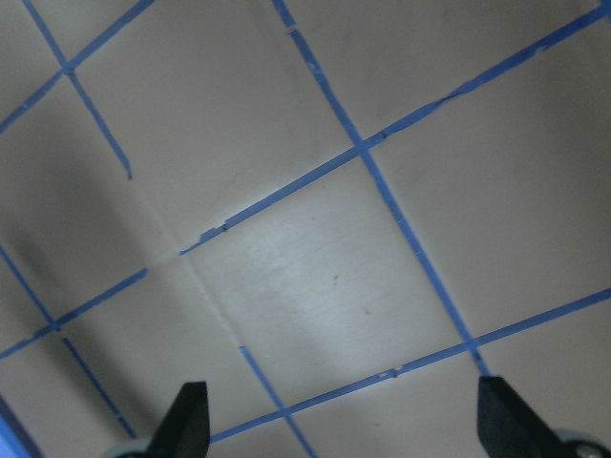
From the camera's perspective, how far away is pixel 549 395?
1.542 feet

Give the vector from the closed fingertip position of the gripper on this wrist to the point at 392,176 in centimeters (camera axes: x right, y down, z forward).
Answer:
(7.1, -10.9, 28.3)

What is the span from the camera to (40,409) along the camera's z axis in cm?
66.2

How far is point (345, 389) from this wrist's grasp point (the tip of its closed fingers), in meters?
0.39

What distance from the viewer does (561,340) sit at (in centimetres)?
45.0

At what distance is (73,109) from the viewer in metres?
0.50

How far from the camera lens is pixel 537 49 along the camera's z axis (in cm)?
38.3

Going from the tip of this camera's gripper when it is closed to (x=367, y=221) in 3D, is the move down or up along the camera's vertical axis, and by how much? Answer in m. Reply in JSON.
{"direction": "up", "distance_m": 0.064}

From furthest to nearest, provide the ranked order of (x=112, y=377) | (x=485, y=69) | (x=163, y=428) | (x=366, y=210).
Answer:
(x=112, y=377)
(x=366, y=210)
(x=485, y=69)
(x=163, y=428)

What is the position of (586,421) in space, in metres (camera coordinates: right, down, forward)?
(0.295, 0.209, 0.469)

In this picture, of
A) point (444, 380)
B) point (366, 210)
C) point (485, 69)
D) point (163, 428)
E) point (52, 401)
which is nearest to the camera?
point (163, 428)

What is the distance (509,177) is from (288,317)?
0.919 ft

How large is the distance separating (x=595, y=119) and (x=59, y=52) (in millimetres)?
548

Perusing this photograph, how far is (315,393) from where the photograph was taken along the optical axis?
1.765 feet

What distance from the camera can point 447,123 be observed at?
0.42 meters

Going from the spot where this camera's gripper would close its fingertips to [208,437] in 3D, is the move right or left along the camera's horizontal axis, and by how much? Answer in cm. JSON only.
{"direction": "left", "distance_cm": 4.5}

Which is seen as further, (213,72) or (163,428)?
(213,72)

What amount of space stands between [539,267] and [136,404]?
54.1 cm

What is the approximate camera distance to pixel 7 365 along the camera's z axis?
0.65 meters

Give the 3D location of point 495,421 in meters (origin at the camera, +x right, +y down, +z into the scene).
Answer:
(0.055, 0.059, 0.132)

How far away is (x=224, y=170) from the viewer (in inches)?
18.99

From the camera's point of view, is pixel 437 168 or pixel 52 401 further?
pixel 52 401

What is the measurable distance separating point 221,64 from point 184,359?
1.197 ft

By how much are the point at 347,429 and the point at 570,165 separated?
1.273 ft

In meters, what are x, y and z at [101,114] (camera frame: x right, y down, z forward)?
(-0.236, -0.125, 0.497)

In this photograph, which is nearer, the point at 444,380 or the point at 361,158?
the point at 361,158

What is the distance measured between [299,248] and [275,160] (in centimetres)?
10.0
